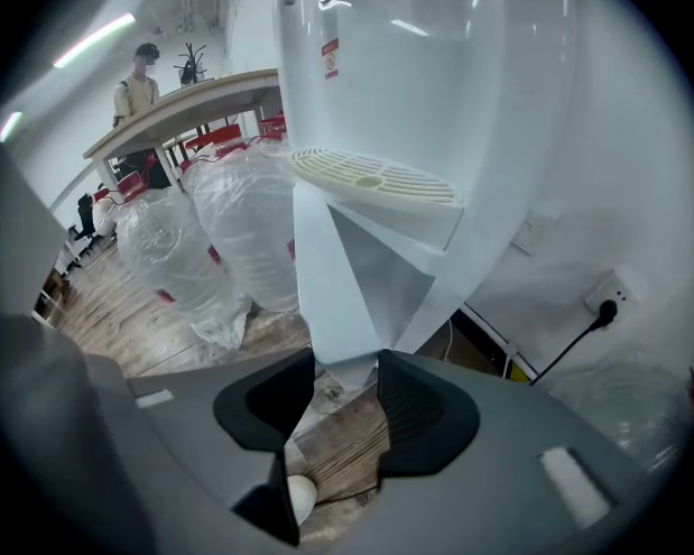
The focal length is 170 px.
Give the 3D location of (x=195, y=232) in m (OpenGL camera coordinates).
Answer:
(-0.372, 0.106, -0.326)

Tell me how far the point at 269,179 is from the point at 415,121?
285 millimetres

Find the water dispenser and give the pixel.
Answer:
(420,77)

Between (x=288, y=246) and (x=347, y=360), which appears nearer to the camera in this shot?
(x=347, y=360)

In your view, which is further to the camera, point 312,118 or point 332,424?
point 332,424

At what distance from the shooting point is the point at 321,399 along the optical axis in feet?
1.223

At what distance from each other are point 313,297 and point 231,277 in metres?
0.467

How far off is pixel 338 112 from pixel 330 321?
198 millimetres

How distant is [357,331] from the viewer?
0.325 feet

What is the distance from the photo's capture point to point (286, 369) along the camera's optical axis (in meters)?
0.067

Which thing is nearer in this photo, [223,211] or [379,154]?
[379,154]

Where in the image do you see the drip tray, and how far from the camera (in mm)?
(375, 179), 107 mm

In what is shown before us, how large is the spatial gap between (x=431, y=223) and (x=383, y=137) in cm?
8.5

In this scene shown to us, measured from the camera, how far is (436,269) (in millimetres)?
109

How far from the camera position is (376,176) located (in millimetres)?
109

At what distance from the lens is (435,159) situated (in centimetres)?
8.4

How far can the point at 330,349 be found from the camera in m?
0.095

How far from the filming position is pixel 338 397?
37.5 centimetres

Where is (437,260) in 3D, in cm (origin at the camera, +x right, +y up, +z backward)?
(6.0, 1.1, -10.4)
